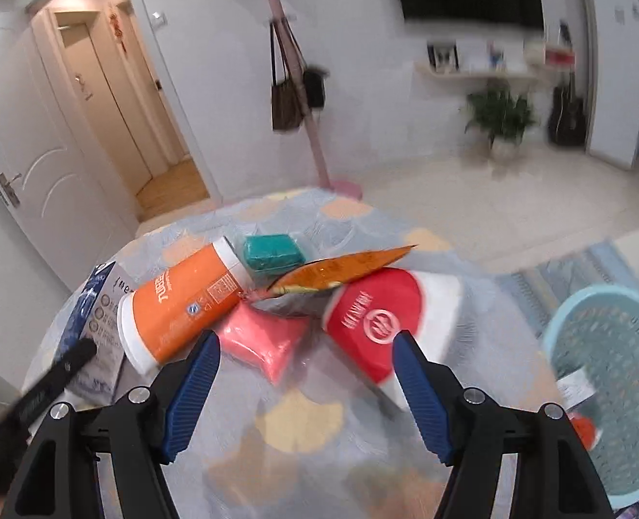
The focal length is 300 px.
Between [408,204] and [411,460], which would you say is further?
[408,204]

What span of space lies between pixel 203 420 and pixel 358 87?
65.36 inches

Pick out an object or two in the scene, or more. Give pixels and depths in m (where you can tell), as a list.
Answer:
- pink packet [268, 343]: 0.188 m
- teal block [273, 251]: 0.232 m
- orange cup [179, 306]: 0.193 m
- patterned counter [310, 457]: 0.149 m
- blue basket [625, 384]
- red cup [377, 321]: 0.163 m

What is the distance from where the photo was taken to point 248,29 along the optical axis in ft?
3.75

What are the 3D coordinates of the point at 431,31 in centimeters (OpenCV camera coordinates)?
(63.3, -126.0, 120.6)

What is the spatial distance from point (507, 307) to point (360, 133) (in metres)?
1.62

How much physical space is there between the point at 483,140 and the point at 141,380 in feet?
6.98

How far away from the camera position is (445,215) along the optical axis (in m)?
1.36

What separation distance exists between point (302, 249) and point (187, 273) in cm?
10.9

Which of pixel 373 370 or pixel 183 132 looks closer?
pixel 373 370

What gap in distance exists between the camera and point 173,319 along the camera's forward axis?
7.52 inches

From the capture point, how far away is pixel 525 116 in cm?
129.8

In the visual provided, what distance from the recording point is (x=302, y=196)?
332 mm

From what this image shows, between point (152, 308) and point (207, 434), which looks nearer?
point (207, 434)

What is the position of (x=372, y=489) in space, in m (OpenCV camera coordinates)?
(0.030, 0.127, 0.127)

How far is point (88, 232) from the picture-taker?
145.3cm

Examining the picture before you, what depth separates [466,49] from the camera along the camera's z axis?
1272 millimetres

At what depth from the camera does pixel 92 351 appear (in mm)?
173
